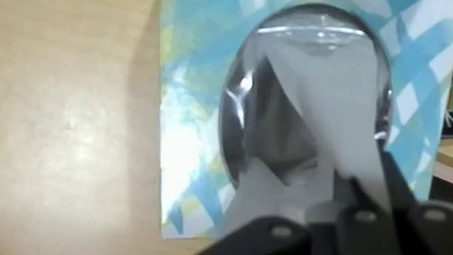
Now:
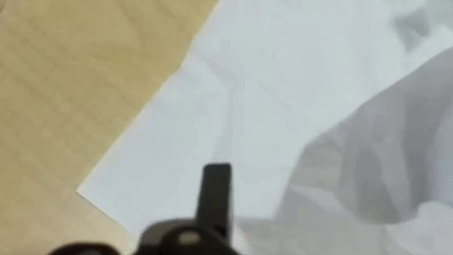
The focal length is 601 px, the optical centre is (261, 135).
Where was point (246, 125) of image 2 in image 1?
out of view
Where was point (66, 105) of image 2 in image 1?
out of view
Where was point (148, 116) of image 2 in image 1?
out of view
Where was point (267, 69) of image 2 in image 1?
out of view
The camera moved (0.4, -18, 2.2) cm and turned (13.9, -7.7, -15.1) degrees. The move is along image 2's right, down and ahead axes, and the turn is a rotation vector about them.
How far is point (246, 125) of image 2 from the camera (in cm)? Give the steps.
Same point in image 1: out of view, so can't triangulate
Depth ≈ 29.7 cm
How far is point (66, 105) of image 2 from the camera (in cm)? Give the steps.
Same point in image 1: out of view, so can't triangulate
Depth ≈ 30.6 cm
